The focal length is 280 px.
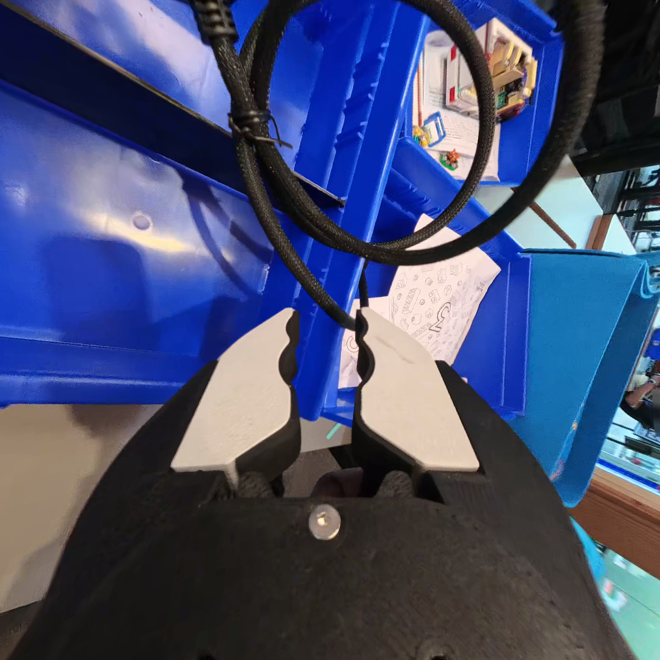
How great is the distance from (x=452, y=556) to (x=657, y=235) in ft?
21.94

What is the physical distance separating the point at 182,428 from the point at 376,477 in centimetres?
5.2

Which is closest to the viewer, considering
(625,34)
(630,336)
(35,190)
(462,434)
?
(462,434)

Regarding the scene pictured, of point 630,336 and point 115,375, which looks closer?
point 115,375

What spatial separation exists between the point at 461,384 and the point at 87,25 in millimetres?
260

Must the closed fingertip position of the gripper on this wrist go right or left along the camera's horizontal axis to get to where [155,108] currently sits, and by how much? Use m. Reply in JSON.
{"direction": "left", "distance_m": 0.079}

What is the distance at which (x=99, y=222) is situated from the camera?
171 millimetres

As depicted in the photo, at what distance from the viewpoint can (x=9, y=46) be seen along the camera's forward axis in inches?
4.29

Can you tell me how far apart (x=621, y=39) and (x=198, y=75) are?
190.0 centimetres

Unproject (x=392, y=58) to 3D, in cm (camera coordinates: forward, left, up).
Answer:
(16.4, -3.7, 16.1)

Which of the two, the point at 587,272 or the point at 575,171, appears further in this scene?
the point at 575,171

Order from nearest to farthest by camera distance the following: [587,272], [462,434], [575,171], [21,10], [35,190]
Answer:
[462,434] < [21,10] < [35,190] < [587,272] < [575,171]

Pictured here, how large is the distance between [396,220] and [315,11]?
16.5cm

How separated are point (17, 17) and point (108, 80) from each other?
2.6 centimetres

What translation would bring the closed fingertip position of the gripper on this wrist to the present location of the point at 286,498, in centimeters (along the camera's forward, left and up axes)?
(-9.0, 0.8, -4.1)

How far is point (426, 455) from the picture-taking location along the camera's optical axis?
6.5cm

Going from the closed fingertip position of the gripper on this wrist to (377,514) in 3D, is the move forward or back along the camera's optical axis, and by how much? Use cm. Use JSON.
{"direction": "back", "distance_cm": 9.4}

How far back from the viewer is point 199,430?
71 millimetres

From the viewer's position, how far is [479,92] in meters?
0.12

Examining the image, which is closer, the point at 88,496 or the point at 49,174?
the point at 49,174

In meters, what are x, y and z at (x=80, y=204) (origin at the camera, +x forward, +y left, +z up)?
(0.165, 0.149, 0.075)

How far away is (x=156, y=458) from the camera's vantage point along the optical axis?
64mm

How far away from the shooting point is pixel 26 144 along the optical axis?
148mm

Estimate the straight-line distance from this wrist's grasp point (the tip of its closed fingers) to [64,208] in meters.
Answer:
0.17

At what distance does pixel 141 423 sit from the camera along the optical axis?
211 millimetres

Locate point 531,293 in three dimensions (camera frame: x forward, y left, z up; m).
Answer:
(0.375, -0.273, 0.049)

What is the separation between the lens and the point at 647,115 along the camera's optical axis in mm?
1047
